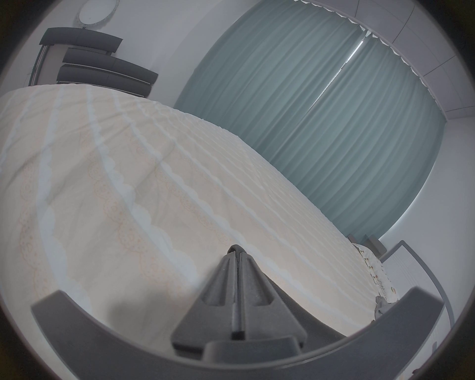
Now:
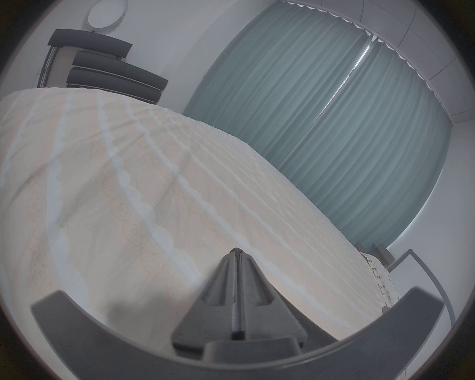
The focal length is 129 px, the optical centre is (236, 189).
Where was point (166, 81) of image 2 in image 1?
[156, 75]
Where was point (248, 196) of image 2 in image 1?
[233, 183]
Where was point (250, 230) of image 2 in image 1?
[232, 214]
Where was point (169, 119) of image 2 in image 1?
[157, 111]
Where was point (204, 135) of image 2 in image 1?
[192, 126]
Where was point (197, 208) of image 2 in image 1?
[178, 191]
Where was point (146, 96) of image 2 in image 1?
[136, 90]
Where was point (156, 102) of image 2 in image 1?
[146, 96]
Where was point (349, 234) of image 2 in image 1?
[341, 225]
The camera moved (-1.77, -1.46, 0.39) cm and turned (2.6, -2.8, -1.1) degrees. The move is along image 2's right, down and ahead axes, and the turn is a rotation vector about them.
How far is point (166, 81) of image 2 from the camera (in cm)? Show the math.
Match in image 1: (156, 75)
Lens distortion: too large to triangulate
Depth ≈ 123.1 cm
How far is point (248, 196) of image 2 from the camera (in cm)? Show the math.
Match in image 1: (233, 183)
Lens distortion: small
Without the rotation = (233, 183) rotated by (-2.6, 2.8, 1.1) degrees = (239, 189)
Parallax in x = 239 − 248 = -9 px, too small to triangulate
Depth ≈ 26.4 cm
